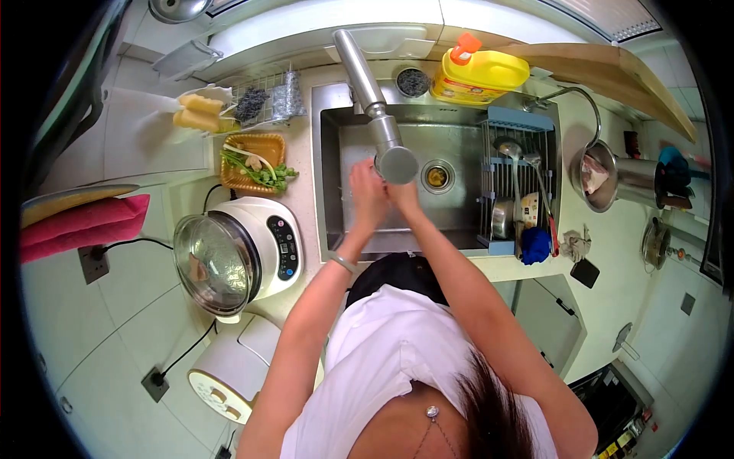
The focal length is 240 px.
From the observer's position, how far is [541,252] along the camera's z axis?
493mm

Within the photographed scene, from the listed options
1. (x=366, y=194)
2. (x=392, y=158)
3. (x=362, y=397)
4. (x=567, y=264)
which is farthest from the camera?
(x=567, y=264)

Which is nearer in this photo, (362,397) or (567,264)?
(362,397)

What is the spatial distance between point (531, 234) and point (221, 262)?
0.75 m

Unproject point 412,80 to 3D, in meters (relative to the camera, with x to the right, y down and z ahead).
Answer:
(0.070, -0.350, 0.420)

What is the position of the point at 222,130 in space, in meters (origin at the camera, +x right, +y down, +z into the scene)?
(-0.354, -0.251, 0.398)

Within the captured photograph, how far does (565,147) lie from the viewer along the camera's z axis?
18.83 inches

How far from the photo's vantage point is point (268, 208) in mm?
491

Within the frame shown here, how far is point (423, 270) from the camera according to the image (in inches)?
18.02

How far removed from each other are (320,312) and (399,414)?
208 millimetres

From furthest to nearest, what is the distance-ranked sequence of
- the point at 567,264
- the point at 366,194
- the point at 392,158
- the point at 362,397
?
1. the point at 567,264
2. the point at 366,194
3. the point at 362,397
4. the point at 392,158

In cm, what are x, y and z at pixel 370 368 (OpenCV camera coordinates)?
(-1.1, 15.6, 25.9)

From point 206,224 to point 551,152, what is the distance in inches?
36.79

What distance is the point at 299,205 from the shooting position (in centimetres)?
54.0

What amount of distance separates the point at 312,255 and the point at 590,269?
0.91 m

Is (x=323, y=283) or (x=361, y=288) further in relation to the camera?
(x=361, y=288)

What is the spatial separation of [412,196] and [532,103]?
41.9 centimetres

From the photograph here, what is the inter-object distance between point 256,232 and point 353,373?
389 mm

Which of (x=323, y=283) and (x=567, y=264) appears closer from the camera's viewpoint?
(x=323, y=283)

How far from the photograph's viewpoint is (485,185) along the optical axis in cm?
57.0

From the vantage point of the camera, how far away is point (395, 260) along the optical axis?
472 millimetres

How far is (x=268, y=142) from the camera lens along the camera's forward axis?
491 mm

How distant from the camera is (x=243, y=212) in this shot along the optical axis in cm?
47.9
